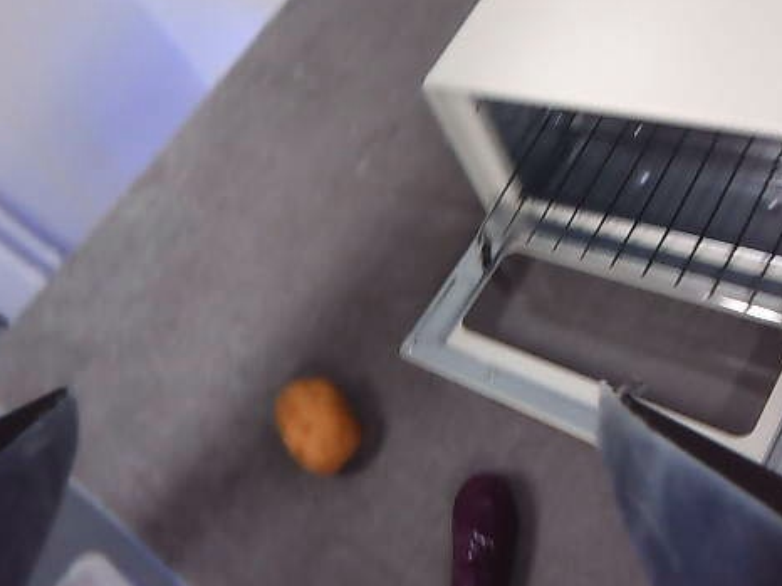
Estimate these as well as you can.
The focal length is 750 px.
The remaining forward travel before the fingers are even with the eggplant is 0.318 m.
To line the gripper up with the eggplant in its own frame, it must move 0.285 m down.
